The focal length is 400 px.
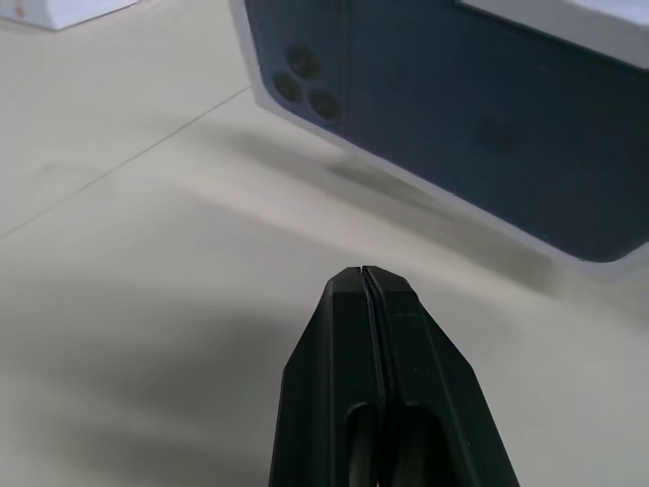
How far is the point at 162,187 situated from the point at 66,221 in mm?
47

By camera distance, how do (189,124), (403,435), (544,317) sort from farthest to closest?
1. (189,124)
2. (544,317)
3. (403,435)

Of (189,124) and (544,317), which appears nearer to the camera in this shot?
(544,317)

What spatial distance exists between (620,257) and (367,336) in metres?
0.12

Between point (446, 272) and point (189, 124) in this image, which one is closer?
point (446, 272)

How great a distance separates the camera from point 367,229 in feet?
0.63

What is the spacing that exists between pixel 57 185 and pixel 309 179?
0.13 m

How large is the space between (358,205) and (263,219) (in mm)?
48

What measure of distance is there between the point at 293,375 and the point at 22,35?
1.274 ft

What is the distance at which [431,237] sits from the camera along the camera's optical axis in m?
0.19

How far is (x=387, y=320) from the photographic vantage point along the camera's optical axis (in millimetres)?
69

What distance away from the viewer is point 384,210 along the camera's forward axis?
19.8 cm

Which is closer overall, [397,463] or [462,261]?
[397,463]

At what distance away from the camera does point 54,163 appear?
8.47 inches

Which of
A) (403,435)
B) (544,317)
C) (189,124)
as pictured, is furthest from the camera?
(189,124)

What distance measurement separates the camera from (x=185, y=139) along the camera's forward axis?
0.23 m

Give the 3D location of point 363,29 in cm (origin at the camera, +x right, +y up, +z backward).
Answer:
(1.2, 6.8, -12.5)

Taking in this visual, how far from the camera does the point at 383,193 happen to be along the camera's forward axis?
8.09 inches

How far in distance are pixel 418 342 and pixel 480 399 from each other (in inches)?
0.49

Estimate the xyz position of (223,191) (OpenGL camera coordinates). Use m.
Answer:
(-0.052, 0.028, -0.205)

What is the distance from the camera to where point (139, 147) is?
0.745ft

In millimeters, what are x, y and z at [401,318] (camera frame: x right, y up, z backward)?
(13, -13, -70)

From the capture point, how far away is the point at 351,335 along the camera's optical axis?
0.07m
